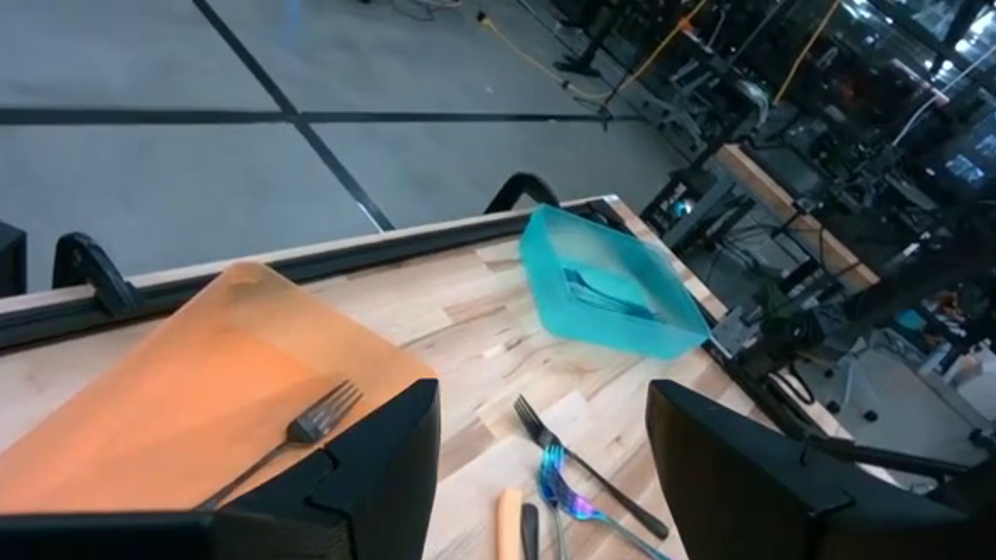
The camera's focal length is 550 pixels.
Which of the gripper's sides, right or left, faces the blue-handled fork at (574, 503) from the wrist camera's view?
Right
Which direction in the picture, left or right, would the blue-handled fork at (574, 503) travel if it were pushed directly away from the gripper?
Right
